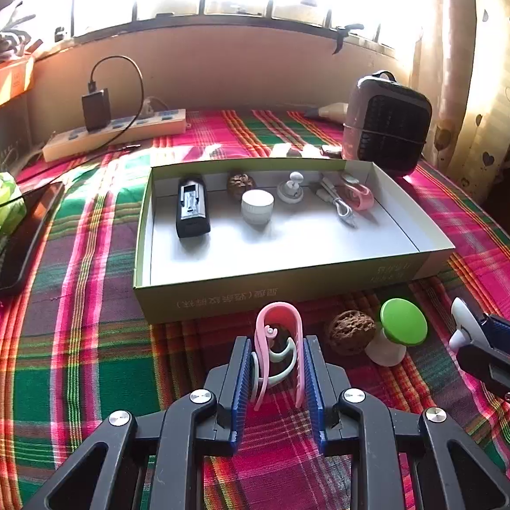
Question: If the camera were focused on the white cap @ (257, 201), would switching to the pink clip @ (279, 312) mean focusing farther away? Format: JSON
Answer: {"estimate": "no"}

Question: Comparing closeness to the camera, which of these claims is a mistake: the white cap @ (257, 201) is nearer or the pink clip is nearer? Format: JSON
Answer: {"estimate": "the white cap is nearer"}

